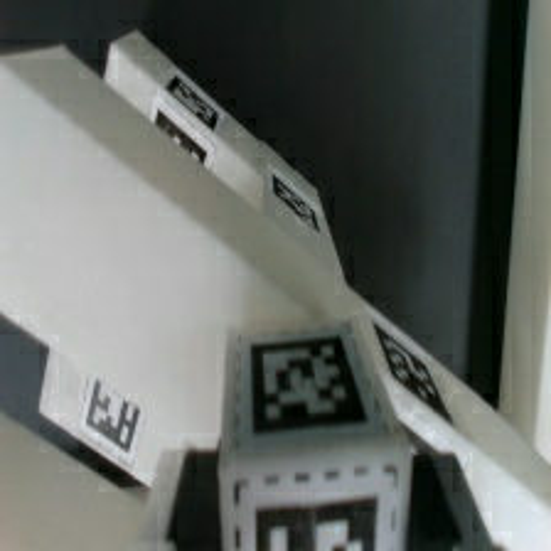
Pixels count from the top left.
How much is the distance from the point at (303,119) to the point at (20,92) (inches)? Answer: Approx. 4.8 in
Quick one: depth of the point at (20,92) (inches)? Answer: Approx. 3.3 in
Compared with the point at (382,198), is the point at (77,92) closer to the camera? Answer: Yes
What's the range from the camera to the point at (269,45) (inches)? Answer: Approx. 6.9 in
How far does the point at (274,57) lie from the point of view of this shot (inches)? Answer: Approx. 7.0 in
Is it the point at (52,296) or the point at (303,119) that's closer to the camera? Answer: The point at (52,296)
